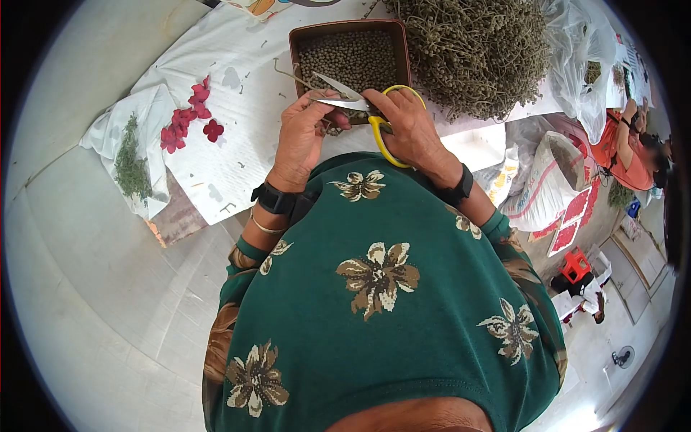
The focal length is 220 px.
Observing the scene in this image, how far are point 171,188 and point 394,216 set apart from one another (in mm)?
627

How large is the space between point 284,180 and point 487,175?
1178mm

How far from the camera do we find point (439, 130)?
0.454 meters

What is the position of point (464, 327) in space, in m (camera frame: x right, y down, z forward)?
(0.091, 0.082, 0.136)

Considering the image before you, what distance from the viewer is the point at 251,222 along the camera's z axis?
30.8 centimetres

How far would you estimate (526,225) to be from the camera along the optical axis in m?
1.180

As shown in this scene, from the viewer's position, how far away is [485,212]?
0.279 metres

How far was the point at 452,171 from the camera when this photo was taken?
269 millimetres

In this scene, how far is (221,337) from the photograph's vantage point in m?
0.173

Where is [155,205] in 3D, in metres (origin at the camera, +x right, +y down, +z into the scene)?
(-0.581, -0.047, 0.494)

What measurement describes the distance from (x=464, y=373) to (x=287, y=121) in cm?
31.4

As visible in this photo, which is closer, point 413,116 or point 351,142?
point 413,116

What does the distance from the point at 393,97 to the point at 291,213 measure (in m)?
0.213

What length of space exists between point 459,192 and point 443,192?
23mm

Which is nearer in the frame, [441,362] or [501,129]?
[441,362]

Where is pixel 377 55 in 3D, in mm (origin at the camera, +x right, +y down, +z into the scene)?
(64, -317, 335)

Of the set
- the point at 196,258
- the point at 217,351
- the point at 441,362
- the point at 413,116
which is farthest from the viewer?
the point at 196,258

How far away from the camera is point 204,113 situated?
0.392 meters

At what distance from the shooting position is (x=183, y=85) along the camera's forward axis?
352 millimetres

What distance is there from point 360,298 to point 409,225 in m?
0.089

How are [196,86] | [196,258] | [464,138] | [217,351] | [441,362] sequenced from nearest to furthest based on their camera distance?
1. [441,362]
2. [217,351]
3. [196,86]
4. [196,258]
5. [464,138]

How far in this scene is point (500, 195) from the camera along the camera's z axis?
1064mm

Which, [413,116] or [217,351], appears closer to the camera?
[217,351]
